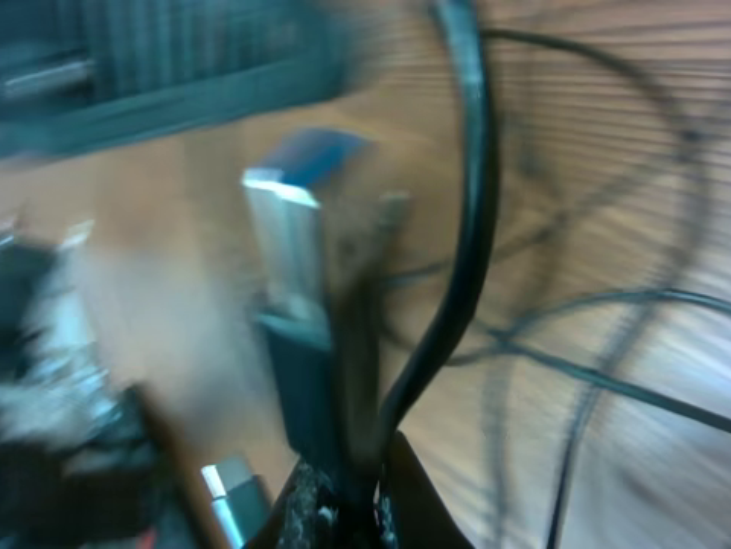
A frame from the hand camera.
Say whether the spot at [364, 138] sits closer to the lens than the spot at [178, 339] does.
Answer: Yes.
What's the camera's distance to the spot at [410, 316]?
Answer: 33.4 centimeters, roughly.
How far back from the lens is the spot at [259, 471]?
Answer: Depth: 39.7 centimeters.
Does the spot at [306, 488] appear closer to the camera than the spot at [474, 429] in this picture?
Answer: Yes.
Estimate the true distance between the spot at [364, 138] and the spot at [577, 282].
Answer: About 21.0 centimeters apart.
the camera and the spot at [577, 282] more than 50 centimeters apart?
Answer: No.
